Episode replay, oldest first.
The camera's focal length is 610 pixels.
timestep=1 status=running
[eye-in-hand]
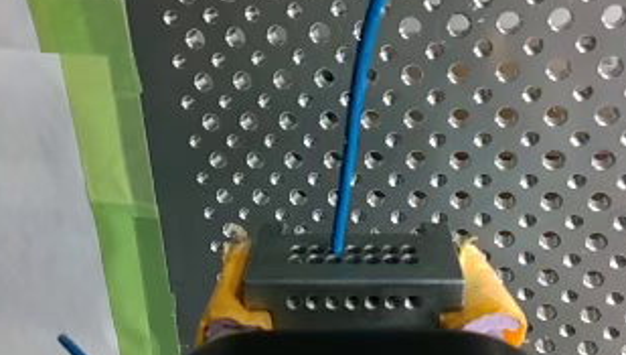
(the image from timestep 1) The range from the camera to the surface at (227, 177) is 31.3 cm.
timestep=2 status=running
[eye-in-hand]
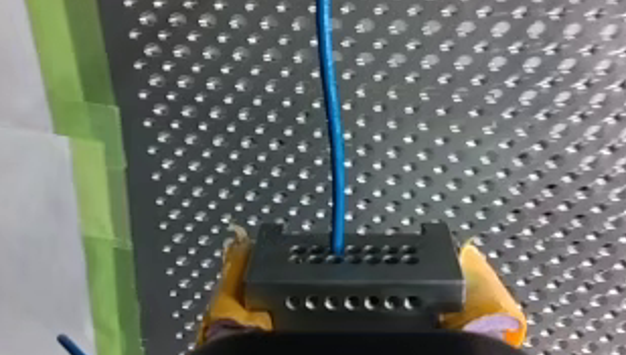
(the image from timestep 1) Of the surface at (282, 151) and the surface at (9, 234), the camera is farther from the surface at (9, 234).
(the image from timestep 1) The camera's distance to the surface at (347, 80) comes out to 27.5 cm.
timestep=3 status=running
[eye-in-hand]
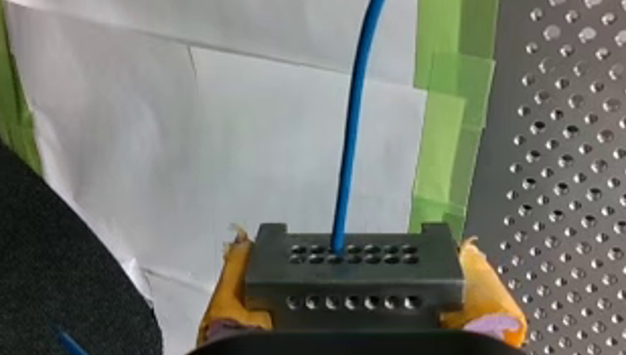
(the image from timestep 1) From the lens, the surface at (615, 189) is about 26.2 cm away.
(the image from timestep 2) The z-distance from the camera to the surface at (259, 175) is 42.6 cm.
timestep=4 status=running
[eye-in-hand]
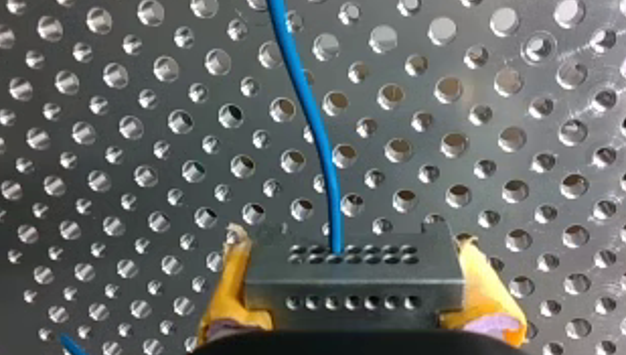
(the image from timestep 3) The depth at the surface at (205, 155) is 52.6 cm.
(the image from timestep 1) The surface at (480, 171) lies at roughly 27.6 cm from the camera.
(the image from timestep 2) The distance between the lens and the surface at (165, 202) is 45.3 cm.
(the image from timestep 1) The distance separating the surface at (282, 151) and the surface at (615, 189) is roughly 15.2 cm.
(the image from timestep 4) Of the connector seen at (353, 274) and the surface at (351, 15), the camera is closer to the connector seen at (353, 274).
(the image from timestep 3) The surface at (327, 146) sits 46.6 cm from the camera.
